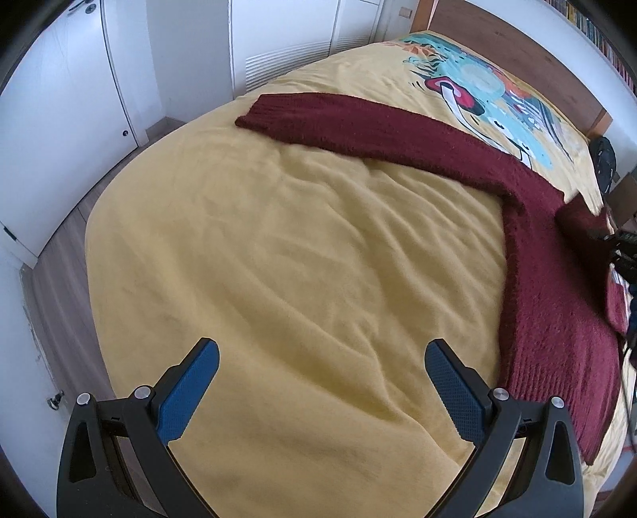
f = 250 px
I'd like the distance from the camera to the bare yellow duvet at pixel (x=278, y=259). Measure in cm. Round it.
=> 21
Has the spot at pixel (x=260, y=104) got more than 60 cm of space between it and the camera? Return a boolean.
=> False
